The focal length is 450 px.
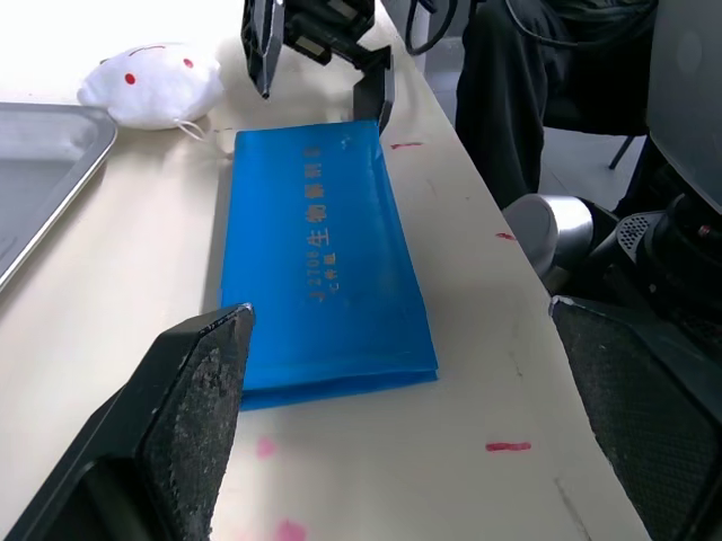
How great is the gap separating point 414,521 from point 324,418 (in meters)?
0.047

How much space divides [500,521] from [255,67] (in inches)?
10.48

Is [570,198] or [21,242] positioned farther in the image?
[570,198]

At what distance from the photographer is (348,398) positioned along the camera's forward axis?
173mm

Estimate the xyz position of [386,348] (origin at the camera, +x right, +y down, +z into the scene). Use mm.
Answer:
(9, 31, 172)

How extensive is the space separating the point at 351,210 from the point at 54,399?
0.490 feet

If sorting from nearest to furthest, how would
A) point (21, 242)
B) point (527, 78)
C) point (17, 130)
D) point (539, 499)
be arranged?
point (539, 499)
point (21, 242)
point (17, 130)
point (527, 78)

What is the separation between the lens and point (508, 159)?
32.15 inches

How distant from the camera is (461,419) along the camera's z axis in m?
0.168

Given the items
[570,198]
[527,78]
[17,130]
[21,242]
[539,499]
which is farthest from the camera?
[527,78]

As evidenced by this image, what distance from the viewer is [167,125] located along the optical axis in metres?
0.278

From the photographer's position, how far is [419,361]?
0.169m

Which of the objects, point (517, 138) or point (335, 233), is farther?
point (517, 138)

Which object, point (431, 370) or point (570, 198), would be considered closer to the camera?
point (431, 370)

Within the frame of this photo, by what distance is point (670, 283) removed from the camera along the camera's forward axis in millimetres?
299

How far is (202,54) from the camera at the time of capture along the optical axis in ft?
0.947

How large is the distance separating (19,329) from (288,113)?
0.689 ft

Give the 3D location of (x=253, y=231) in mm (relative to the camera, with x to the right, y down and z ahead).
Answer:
(-53, -17, 214)

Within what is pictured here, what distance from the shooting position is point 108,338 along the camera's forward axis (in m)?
0.190

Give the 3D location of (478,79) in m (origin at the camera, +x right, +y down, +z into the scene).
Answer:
(0.214, -0.350, 0.826)

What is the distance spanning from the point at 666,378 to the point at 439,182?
209 mm

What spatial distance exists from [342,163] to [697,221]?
231 mm

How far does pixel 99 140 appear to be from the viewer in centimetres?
26.1
